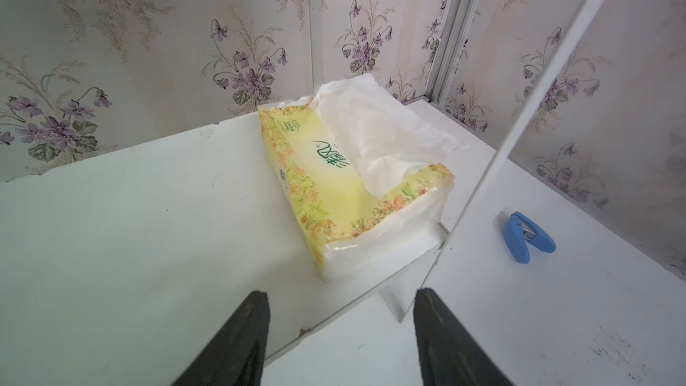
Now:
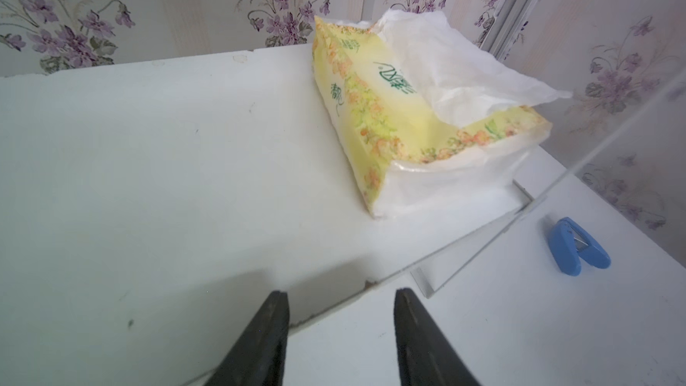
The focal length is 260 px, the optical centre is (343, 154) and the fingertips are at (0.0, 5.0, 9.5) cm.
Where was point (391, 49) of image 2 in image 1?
[326, 124]
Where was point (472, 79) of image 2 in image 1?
[392, 144]
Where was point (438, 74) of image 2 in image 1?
[364, 145]
